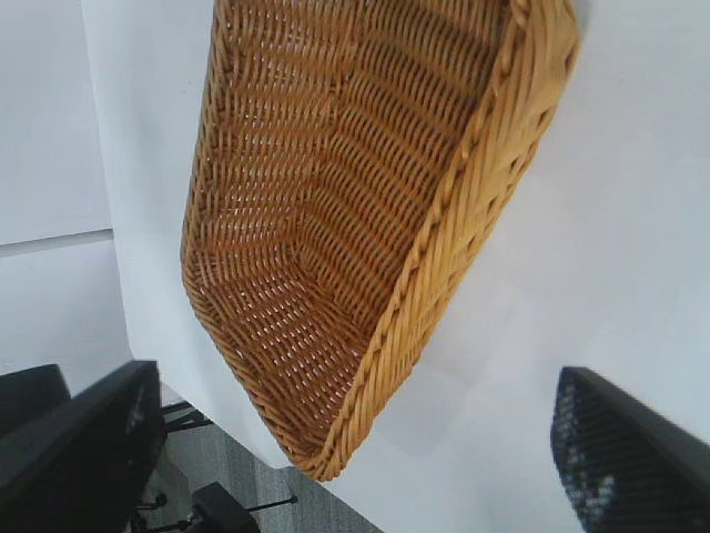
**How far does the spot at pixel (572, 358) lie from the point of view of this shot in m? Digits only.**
0.273

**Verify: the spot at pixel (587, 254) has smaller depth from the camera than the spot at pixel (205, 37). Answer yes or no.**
yes

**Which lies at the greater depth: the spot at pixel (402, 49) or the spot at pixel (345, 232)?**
spot at pixel (345, 232)

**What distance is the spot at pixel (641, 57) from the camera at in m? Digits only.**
0.226

